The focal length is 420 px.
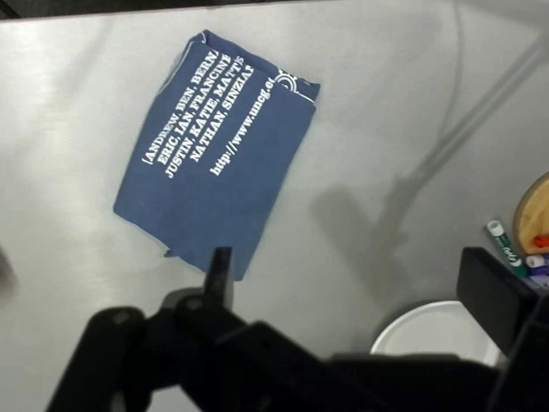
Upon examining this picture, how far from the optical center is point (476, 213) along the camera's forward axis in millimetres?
627

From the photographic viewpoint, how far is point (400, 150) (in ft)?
1.86

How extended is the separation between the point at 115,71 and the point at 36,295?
0.31 metres

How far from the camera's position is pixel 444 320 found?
67.4 centimetres

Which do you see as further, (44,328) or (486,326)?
(44,328)

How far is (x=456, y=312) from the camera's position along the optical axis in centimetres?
66.8

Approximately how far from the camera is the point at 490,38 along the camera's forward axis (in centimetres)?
54.1

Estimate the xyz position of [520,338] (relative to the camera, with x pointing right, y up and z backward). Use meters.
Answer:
(0.055, -0.030, -0.096)

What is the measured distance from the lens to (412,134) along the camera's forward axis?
56.4cm

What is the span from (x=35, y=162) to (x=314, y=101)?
341 millimetres

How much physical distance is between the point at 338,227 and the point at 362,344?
0.22m

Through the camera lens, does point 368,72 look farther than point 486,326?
Yes

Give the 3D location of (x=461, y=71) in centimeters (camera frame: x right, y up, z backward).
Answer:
(24.0, 17.3, -54.7)

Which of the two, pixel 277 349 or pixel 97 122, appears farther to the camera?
pixel 97 122

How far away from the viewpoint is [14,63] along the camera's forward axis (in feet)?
1.46

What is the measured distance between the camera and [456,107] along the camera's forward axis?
56.2cm

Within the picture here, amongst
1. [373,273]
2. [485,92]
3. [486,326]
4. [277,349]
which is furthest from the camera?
[373,273]

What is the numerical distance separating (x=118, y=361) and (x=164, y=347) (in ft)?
0.07

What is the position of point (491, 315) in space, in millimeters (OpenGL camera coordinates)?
(71, -36, -139)

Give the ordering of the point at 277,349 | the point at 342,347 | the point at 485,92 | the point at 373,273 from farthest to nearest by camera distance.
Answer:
the point at 342,347, the point at 373,273, the point at 485,92, the point at 277,349

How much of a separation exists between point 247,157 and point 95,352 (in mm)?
403

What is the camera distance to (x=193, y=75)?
0.43 meters

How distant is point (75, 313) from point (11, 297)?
8.2cm
